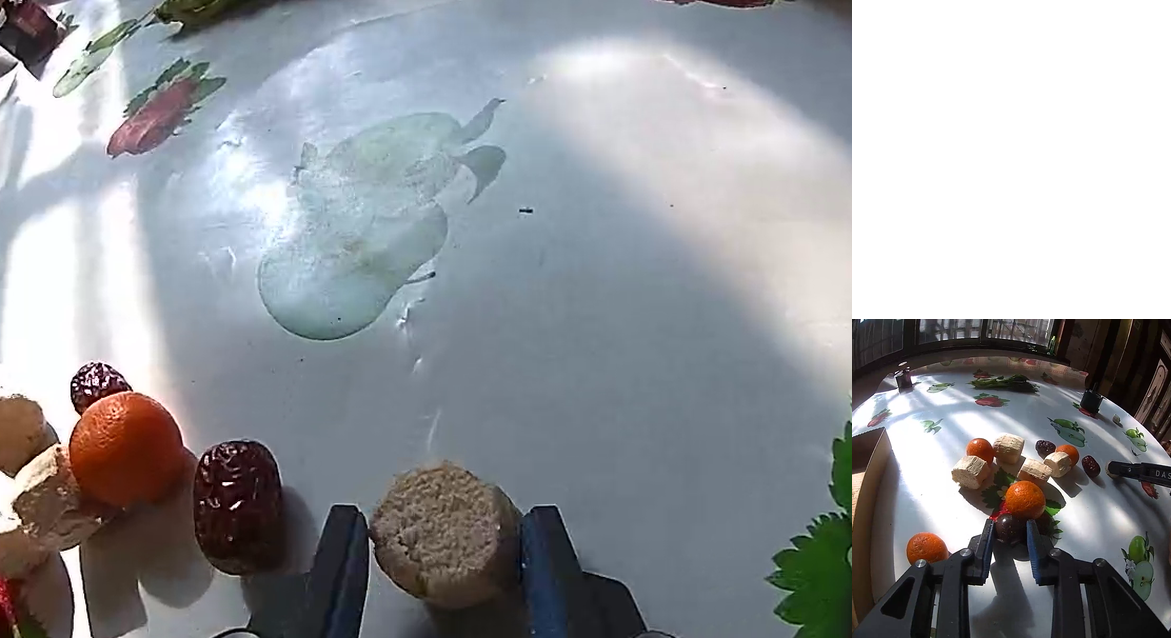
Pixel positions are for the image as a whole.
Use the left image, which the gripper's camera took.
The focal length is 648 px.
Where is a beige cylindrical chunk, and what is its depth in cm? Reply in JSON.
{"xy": [444, 546], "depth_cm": 11.7}
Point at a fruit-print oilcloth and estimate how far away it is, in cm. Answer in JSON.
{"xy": [658, 222], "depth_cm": 15.7}
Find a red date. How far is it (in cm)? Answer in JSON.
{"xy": [236, 502], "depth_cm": 13.8}
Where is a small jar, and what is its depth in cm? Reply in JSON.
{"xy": [25, 26], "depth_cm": 48.1}
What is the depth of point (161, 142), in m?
0.270
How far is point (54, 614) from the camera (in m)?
0.158
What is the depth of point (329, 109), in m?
0.233
